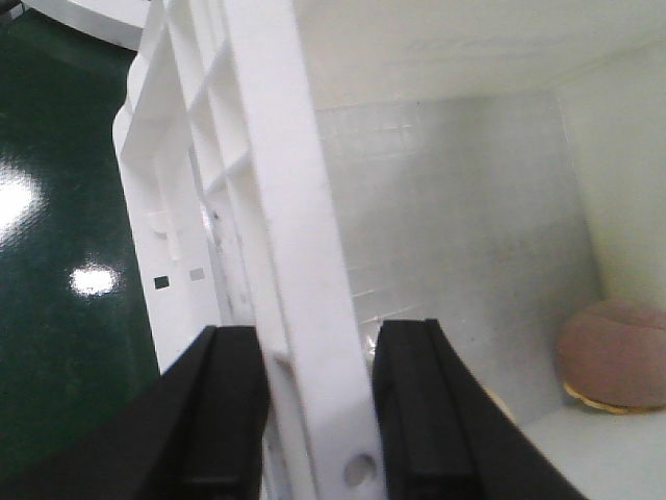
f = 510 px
For my depth test, please say which of pixel (477, 117) and pixel (226, 79) is the farther object.
=> pixel (477, 117)
For this image, is the camera closer to pixel (443, 427) or not, when compared with pixel (590, 227)? True or false?
=> True
What is the true 3D distance from pixel (643, 250) to pixel (226, 79)? Report lengths in cm.
=> 41.1
